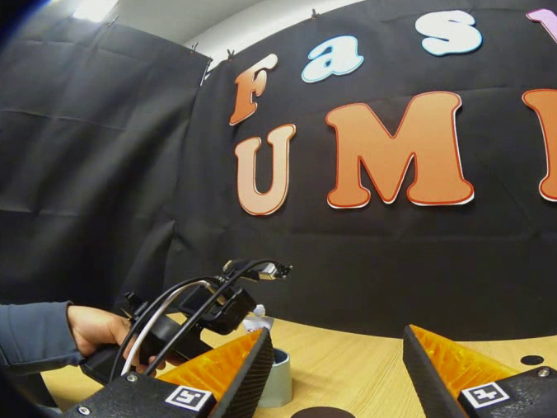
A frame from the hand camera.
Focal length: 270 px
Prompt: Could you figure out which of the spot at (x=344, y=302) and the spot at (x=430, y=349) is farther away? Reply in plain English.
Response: The spot at (x=344, y=302).

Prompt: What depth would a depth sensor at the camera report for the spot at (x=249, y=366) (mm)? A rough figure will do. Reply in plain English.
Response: The spot at (x=249, y=366) sits about 103 millimetres away.

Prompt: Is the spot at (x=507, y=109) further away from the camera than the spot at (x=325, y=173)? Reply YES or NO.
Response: NO.

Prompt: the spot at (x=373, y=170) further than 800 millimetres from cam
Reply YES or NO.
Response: NO.

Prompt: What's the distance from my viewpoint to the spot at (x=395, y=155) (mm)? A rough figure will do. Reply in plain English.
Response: It's 566 millimetres away.

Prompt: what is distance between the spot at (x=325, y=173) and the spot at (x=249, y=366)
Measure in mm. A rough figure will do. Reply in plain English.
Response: Approximately 651 millimetres.

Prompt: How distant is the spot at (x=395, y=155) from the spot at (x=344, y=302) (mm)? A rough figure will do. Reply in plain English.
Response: 446 millimetres

